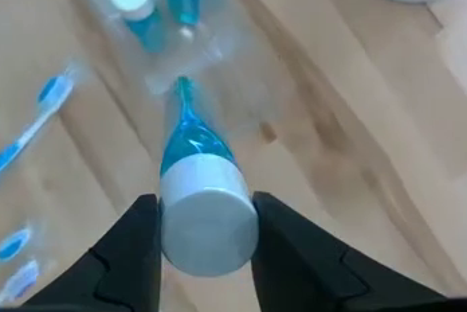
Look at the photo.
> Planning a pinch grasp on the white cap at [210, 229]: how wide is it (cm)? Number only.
2.0
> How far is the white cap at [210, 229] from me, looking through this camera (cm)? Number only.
9.5
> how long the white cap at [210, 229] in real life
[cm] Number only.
2.9
